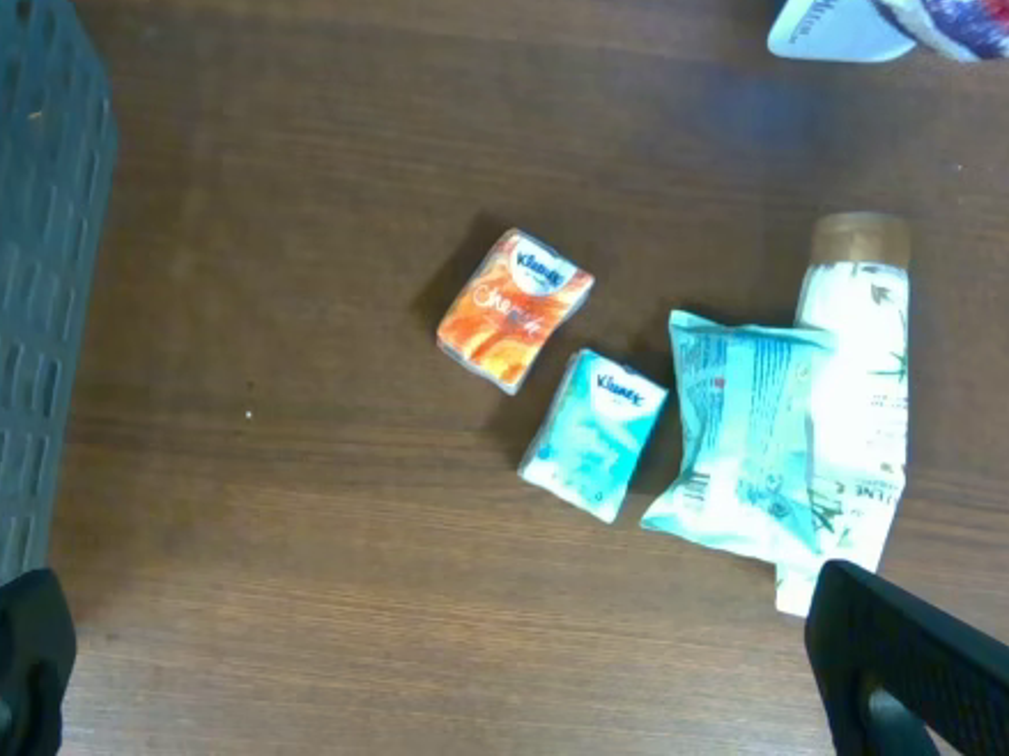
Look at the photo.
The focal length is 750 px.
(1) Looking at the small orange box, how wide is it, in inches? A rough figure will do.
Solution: About 2 inches across.
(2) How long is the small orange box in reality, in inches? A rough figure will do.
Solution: Maybe 3 inches.
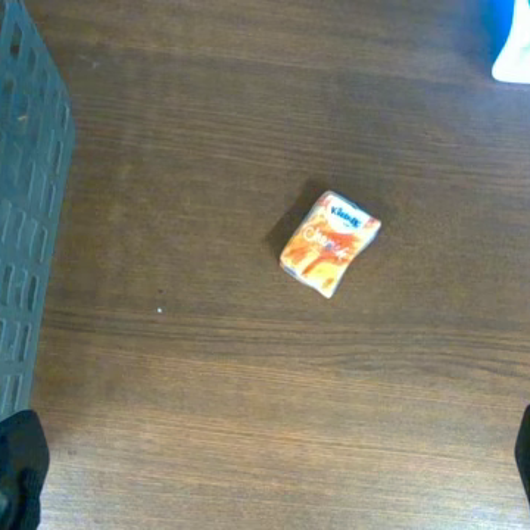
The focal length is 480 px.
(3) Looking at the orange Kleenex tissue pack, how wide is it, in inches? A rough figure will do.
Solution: About 2 inches across.
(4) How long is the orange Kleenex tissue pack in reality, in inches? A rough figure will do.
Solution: Maybe 3 inches.
